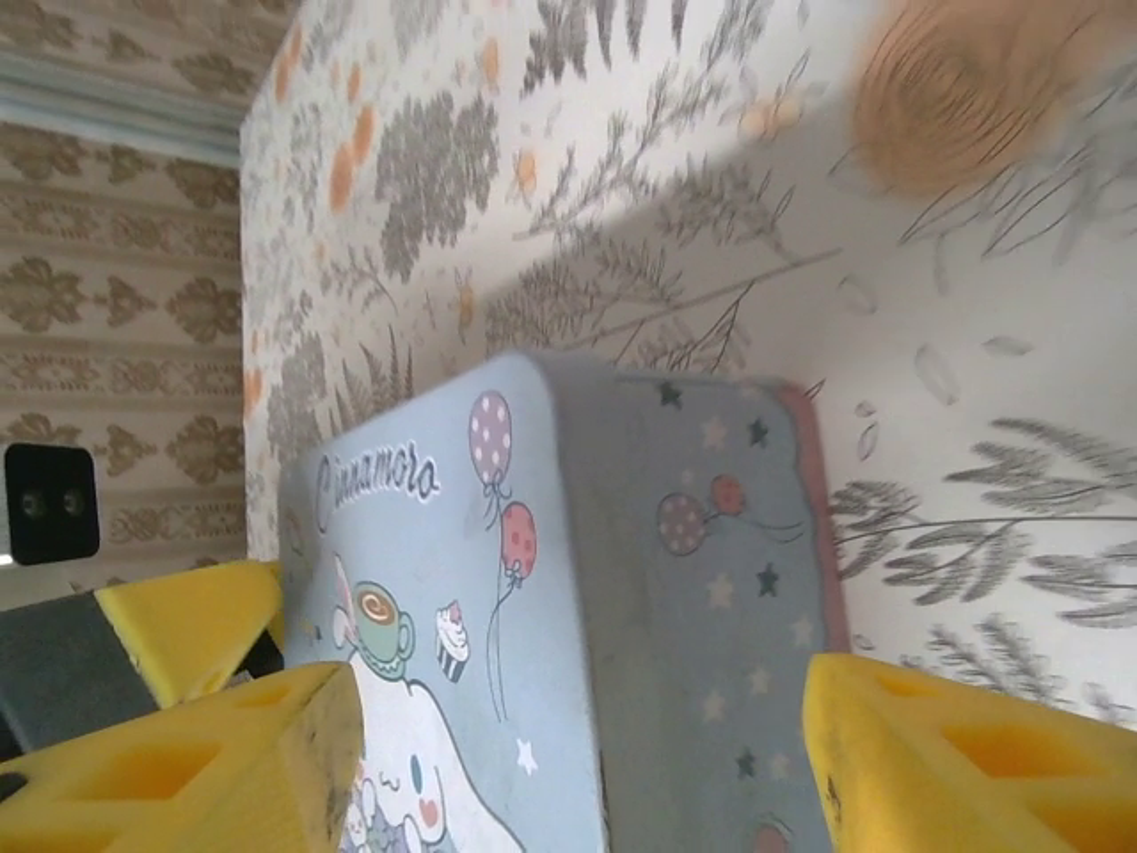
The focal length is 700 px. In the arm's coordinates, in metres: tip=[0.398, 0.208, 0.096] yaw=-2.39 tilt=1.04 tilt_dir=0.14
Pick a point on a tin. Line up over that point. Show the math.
Tin: at (585, 589)
Spot straight below the gripper: (907, 613)
Offset right in the picture ≈ -0.010 m
Offset up in the picture ≈ 0.012 m
Picture right, in the arm's axes = (cos(yaw), sin(yaw)) = (cos(-2.39), sin(-2.39)) = (-0.731, -0.683)
Picture up, in the arm's axes = (-sin(yaw), cos(yaw)) = (0.683, -0.731)
Move = offset right × picture right + offset up × picture up = -0.010 × (-0.731, -0.683) + 0.012 × (0.683, -0.731) = (0.016, -0.002) m
Target = tip + move = (0.398, 0.208) + (0.016, -0.002) = (0.414, 0.206) m
Length of the move = √(0.016² + (-0.002)²) = 0.016 m
Lined up before the move (within 0.02 m)? 0.016 < 0.02, so yes
